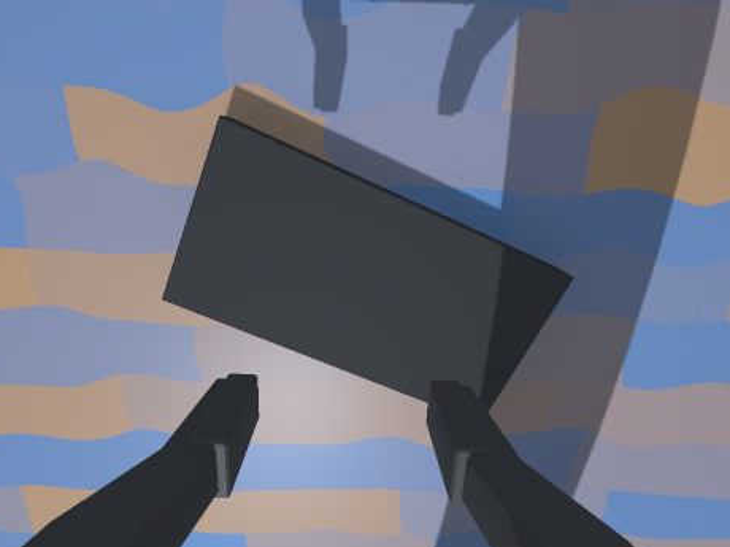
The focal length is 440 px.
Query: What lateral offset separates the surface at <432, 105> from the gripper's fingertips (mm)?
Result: right 37 mm
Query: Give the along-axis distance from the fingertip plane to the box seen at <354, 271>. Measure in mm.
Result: 96 mm
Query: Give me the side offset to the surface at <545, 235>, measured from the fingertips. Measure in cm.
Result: right 9.5 cm
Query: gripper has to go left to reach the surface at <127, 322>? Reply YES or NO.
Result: YES
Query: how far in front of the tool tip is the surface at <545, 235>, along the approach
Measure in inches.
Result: 4.6 in
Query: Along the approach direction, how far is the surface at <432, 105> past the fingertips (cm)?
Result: 11.4 cm
